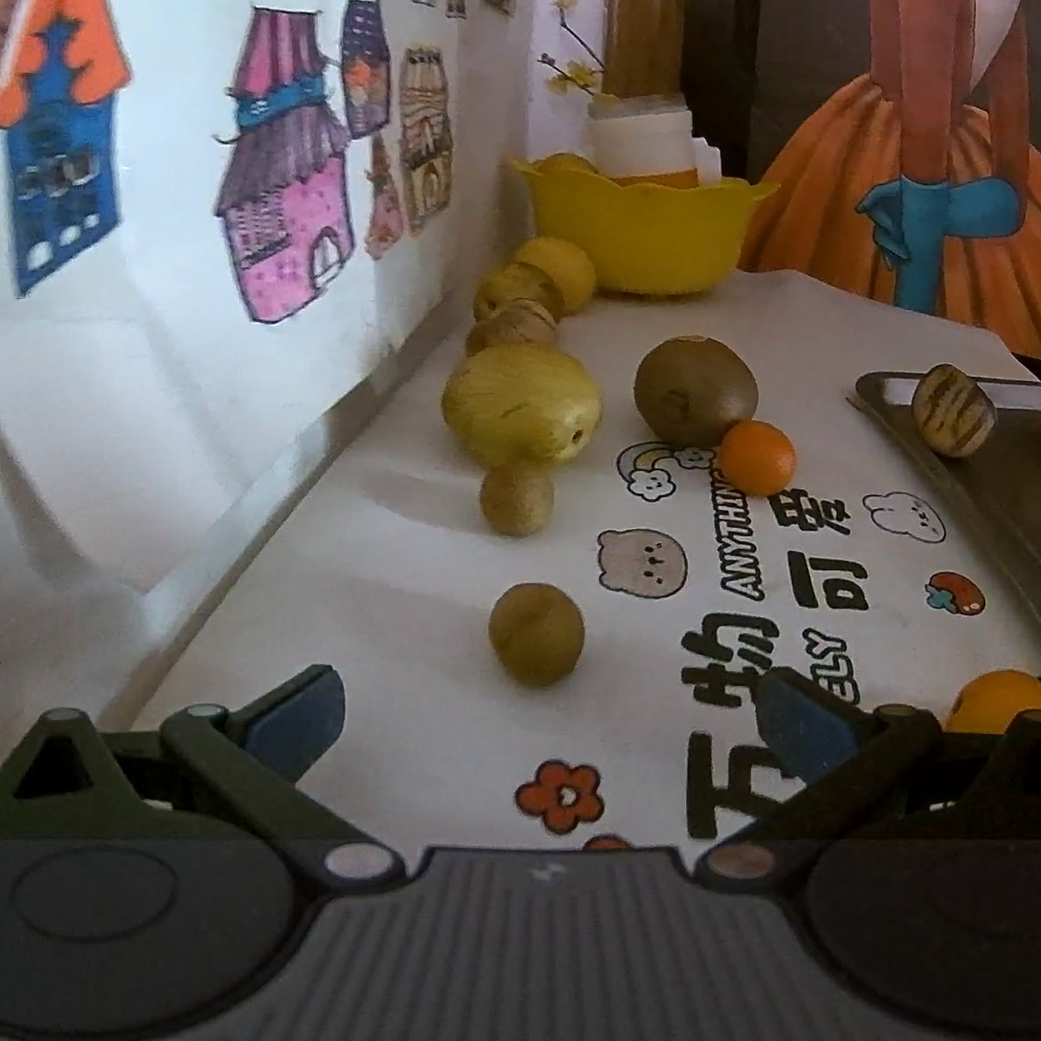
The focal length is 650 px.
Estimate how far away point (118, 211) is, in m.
0.123
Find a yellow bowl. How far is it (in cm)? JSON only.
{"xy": [649, 239], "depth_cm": 43.9}
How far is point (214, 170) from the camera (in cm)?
15.3
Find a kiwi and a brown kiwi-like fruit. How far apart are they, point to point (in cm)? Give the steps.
Kiwi: pixel (536, 624), depth ≈ 17.4 cm
Brown kiwi-like fruit: pixel (693, 389), depth ≈ 27.1 cm
Gap in the image plane ≈ 10.5 cm
Depth gap = 27.1 - 17.4 = 9.7 cm
Straight-line distance = sqrt(gap in the image plane^2 + depth gap^2) = sqrt(10.5^2 + 9.7^2) = 14.3 cm
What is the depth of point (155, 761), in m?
0.079
